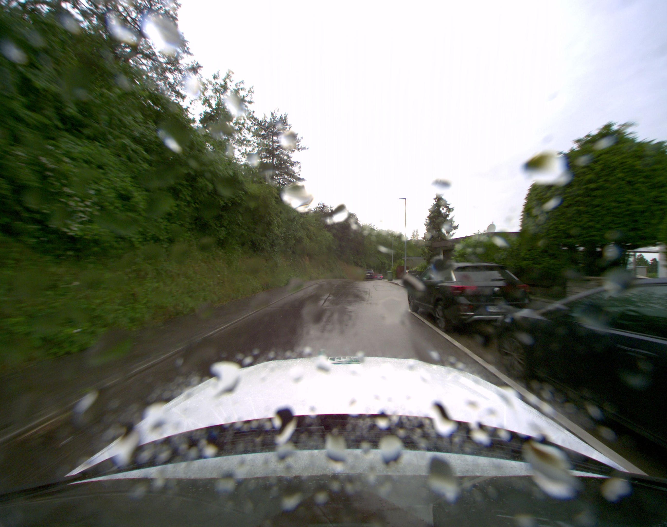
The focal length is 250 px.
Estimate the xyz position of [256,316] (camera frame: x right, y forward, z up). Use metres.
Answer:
(-2.46, 7.47, -1.60)

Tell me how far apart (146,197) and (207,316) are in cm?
382

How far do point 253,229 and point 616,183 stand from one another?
13.6 metres

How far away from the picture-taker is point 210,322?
6.26m

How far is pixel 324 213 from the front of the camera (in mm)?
52600

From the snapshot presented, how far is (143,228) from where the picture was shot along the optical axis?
6.57 metres

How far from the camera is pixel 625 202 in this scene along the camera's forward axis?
5450mm

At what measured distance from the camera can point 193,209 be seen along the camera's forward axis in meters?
9.46

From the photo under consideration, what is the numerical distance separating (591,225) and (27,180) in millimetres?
11221

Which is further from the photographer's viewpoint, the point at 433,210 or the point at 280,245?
the point at 433,210

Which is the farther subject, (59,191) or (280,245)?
(280,245)

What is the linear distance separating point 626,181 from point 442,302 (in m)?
4.86

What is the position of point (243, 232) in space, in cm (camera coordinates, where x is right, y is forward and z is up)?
(-425, 1121, 129)

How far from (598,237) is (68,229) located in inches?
433

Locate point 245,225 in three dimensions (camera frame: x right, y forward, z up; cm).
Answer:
(-485, 1311, 191)

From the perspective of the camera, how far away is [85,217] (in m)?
4.97

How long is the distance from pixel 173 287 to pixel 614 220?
36.3 ft

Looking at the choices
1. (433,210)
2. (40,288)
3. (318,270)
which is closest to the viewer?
(40,288)

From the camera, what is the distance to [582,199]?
5914mm

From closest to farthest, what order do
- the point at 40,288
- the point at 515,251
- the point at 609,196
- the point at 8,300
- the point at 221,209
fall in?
1. the point at 8,300
2. the point at 40,288
3. the point at 609,196
4. the point at 515,251
5. the point at 221,209

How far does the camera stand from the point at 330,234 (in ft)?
160

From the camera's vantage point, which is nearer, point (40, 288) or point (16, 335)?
point (16, 335)

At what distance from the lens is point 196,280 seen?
27.1ft
